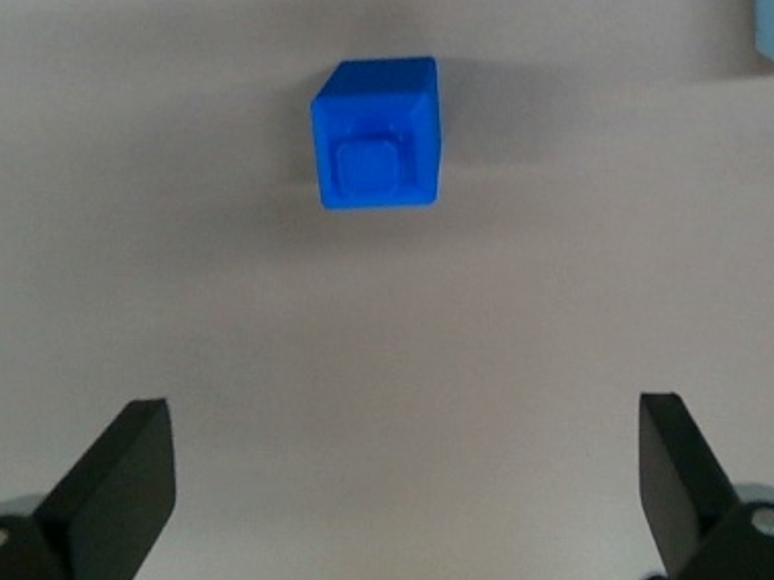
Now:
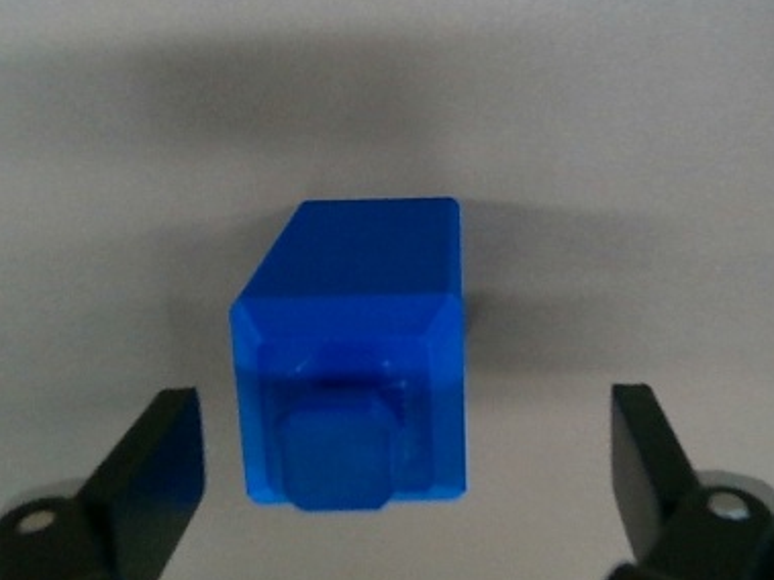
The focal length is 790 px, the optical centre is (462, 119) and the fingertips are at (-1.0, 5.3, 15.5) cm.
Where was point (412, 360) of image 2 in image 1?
[405, 125]
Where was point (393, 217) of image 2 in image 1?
[395, 66]
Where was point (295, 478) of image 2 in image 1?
[343, 184]
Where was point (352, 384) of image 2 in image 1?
[374, 136]
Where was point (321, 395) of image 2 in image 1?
[357, 139]
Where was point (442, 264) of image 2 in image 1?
[422, 79]
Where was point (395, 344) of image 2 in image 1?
[396, 117]
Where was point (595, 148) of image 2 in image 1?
[518, 24]
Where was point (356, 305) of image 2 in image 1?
[375, 100]
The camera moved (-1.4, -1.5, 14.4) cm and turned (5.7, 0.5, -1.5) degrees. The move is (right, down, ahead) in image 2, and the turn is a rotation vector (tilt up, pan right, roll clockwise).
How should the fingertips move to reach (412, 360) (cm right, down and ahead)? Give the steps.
Match in image 1: (405, 125)
Lens distortion: small
With the camera's turn undone = (405, 125) rotated by (-5.7, -0.5, 1.5) degrees = (397, 202)
Disparity in y = 202 - 360 = -158 px
Pixels from centre = 202 - 119 = 83 px
Depth = (focal length · move down - pixels from centre · move ahead) / disparity = (790 · (-1.5) - 83 · 14.4) / (-158) = (-1185 - 1195.2) / (-158) = -2380.2 / (-158) = 15.1 cm
Right of the camera = (x - centre x) · depth / focal length = (412 - 462) · 15.1 / 790 = -1.0 cm
Down from the camera = (y - centre y) · depth / focal length = (360 - 119) · 15.1 / 790 = 4.6 cm
From the fingertips = (right, down, depth) - fingertips = (-1.0, 4.6, 15.1) - (-1.0, 5.3, 15.5) = (0.0, -0.7, -0.4) cm
Between the fingers? yes
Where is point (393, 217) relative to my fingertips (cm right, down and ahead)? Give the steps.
Match in image 1: (395, 66)
Lens distortion: small
With the camera's turn undone = (395, 66) rotated by (-5.7, -0.5, 1.5) degrees = (389, 143)
Disparity in y = 143 - 217 = -74 px
Pixels from centre = 143 - 119 = 24 px
Depth = (focal length · move down - pixels from centre · move ahead) / disparity = (790 · (-1.5) - 24 · 14.4) / (-74) = (-1185 - 345.6) / (-74) = -1530.6 / (-74) = 20.7 cm
Right of the camera = (x - centre x) · depth / focal length = (393 - 462) · 20.7 / 790 = -1.8 cm
Down from the camera = (y - centre y) · depth / focal length = (217 - 119) · 20.7 / 790 = 2.6 cm
From the fingertips = (right, down, depth) - fingertips = (-1.8, 2.6, 20.7) - (-1.0, 5.3, 15.5) = (-0.8, -2.7, 5.2) cm
Between the fingers? no
